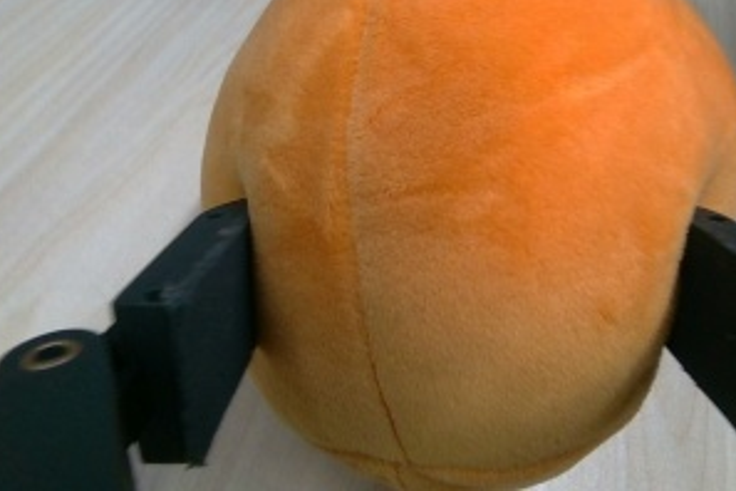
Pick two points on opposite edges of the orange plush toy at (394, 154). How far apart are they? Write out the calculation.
True size ≈ 7.8 cm
Edge pixels: (231, 72), (673, 296)
Apparent size = √((673 - 231)² + (296 - 72)²) = 496 px
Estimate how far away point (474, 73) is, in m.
0.07
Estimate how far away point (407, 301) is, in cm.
7.1
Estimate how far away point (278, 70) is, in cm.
8.1
